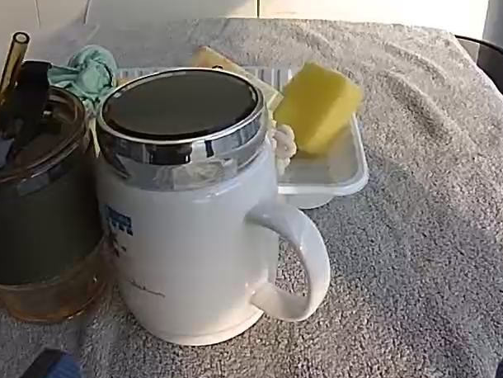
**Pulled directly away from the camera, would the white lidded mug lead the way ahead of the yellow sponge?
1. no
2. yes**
1

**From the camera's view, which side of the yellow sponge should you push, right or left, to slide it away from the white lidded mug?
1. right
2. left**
2

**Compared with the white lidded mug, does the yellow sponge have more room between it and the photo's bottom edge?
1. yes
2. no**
1

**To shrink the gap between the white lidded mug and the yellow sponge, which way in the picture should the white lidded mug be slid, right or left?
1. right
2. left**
1

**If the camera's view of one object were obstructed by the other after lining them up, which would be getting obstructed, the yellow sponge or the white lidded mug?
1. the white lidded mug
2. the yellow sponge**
2

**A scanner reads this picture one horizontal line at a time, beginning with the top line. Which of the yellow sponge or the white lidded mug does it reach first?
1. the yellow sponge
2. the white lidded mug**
1

